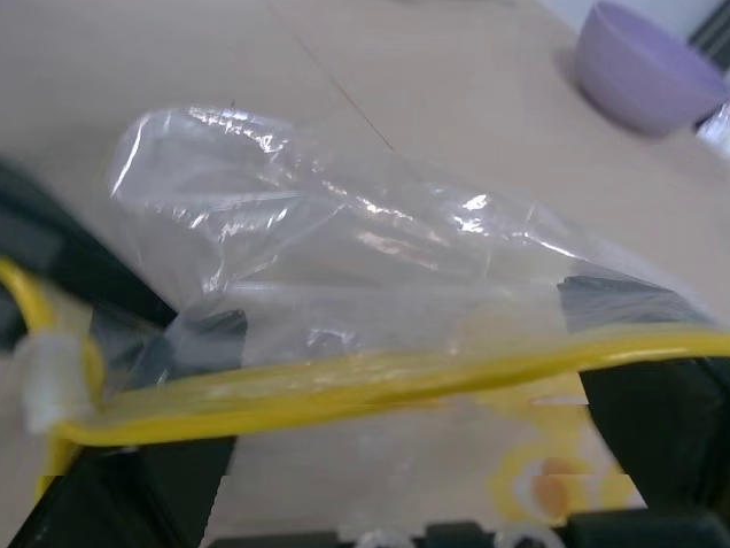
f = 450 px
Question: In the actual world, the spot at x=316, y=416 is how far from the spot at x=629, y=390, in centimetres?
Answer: 5.3 centimetres

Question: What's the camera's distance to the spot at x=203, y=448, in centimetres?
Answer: 7.6 centimetres

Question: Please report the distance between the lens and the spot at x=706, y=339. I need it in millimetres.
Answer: 67 millimetres

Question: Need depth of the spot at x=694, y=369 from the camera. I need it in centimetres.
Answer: 6.6 centimetres

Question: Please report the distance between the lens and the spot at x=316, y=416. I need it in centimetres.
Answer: 6.7 centimetres

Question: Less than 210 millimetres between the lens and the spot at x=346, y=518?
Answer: Yes

